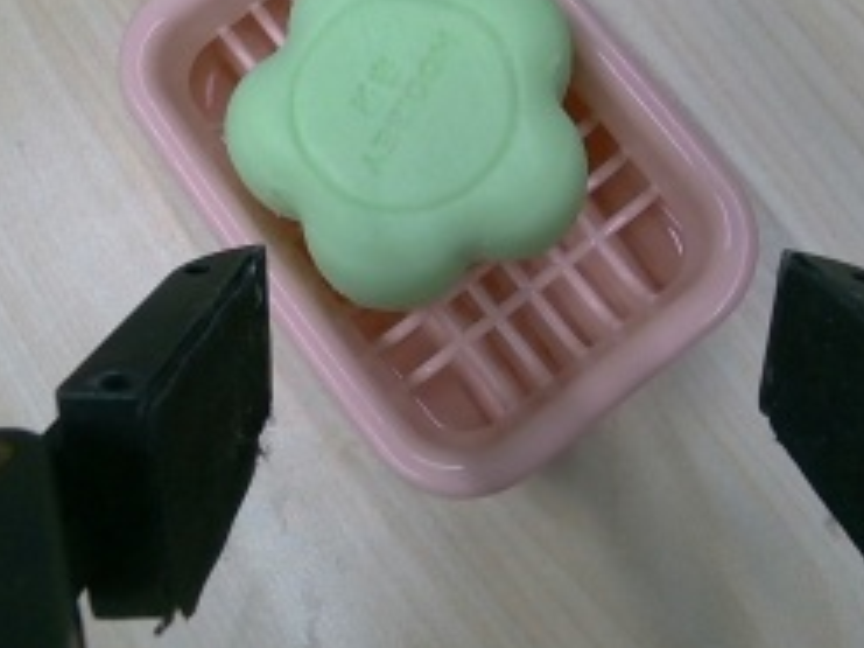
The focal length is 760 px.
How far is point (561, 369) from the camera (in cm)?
15.6
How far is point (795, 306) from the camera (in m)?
0.089
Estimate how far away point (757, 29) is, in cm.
17.8
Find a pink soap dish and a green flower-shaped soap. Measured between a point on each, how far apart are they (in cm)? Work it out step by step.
Pink soap dish: at (473, 383), depth ≈ 15.7 cm
Green flower-shaped soap: at (404, 141), depth ≈ 12.8 cm
Difference in the image plane ≈ 4.8 cm
Depth difference = 15.7 − 12.8 = 2.9 cm
Straight-line distance = √(difference in the image plane² + depth difference²) = √(4.8² + 2.9²) = 5.6 cm
